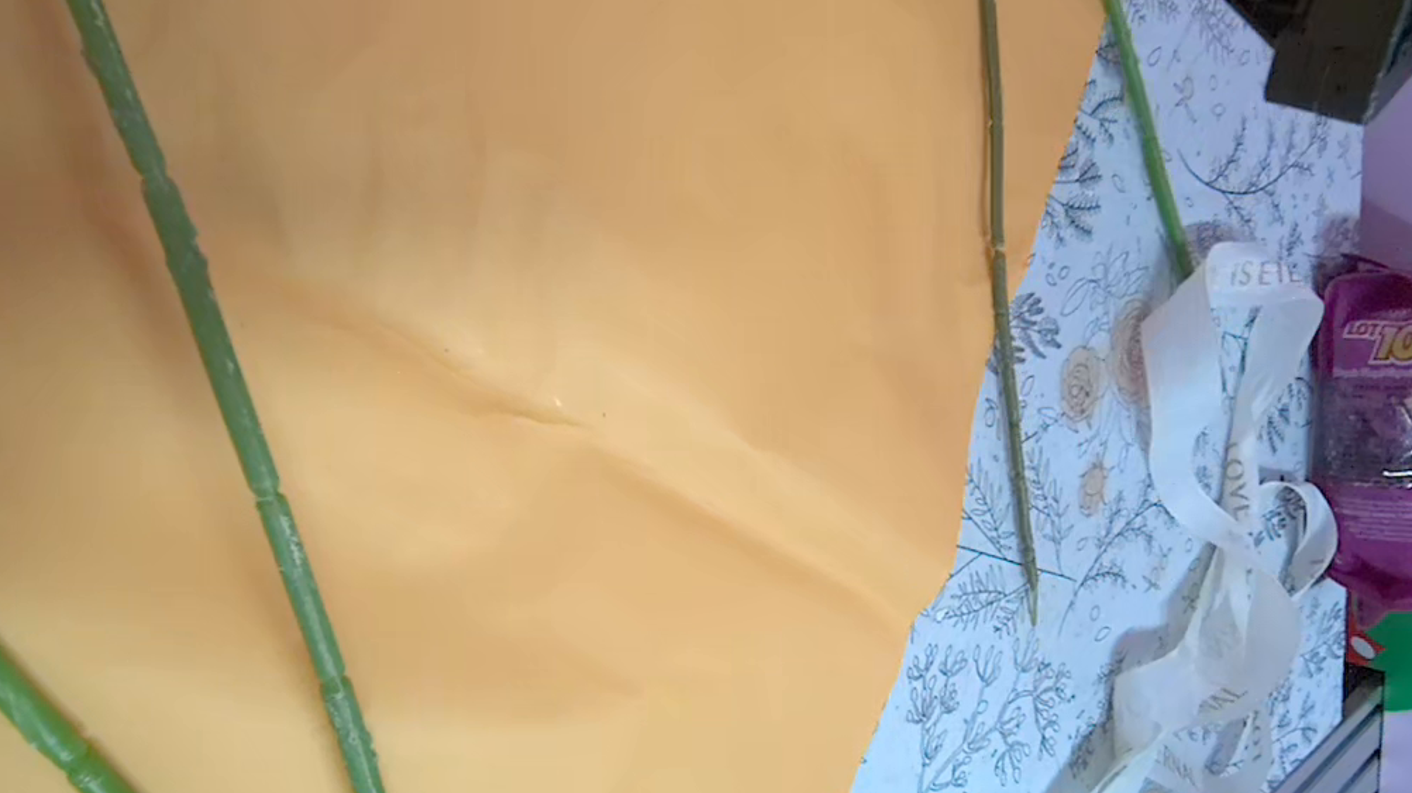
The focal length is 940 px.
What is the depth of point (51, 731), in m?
0.157
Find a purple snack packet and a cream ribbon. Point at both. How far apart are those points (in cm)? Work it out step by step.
Purple snack packet: at (1397, 430), depth ≈ 45.1 cm
Cream ribbon: at (1246, 630), depth ≈ 41.9 cm
Gap across the image ≈ 12.5 cm
Depth gap = 45.1 − 41.9 = 3.2 cm
Distance = √(gap across the image² + depth gap²) = √(12.5² + 3.2²) = 12.9 cm
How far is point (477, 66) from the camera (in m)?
0.193
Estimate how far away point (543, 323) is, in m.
0.208
